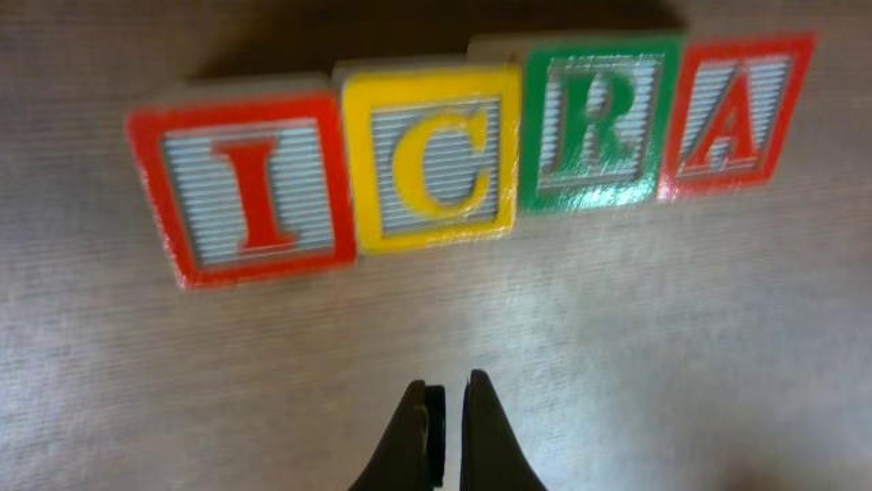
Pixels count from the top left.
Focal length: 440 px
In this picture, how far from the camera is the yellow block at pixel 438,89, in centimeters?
7.2 centimeters, roughly.
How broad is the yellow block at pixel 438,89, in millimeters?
It measures about 29 millimeters.
